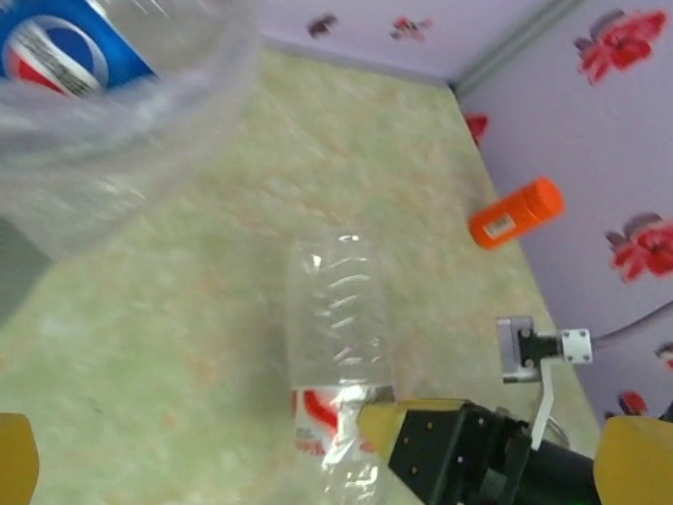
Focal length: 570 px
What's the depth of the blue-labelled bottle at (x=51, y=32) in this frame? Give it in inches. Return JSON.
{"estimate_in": 6.3}
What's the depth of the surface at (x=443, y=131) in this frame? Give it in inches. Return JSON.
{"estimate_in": 32.1}
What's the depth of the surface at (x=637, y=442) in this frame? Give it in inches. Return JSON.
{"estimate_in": 3.4}
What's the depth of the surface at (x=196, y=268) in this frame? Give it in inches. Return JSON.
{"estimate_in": 18.9}
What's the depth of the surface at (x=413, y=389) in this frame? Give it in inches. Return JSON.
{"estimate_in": 22.6}
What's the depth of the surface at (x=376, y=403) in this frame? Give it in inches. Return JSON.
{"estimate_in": 14.8}
